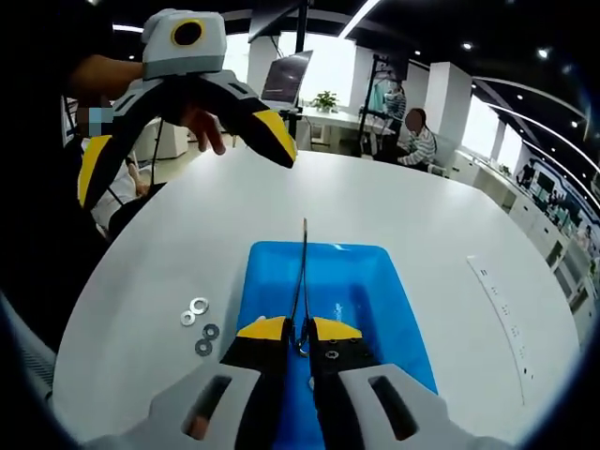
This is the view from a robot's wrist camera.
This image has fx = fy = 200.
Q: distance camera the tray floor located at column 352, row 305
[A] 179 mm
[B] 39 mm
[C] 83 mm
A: A
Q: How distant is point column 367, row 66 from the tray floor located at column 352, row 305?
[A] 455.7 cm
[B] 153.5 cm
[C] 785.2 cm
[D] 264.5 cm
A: A
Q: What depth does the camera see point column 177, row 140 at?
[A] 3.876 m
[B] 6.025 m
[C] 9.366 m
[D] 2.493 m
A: D
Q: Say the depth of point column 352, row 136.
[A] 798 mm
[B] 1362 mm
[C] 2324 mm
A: C
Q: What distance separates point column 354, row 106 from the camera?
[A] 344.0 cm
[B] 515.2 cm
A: A
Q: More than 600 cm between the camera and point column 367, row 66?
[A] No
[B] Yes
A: A
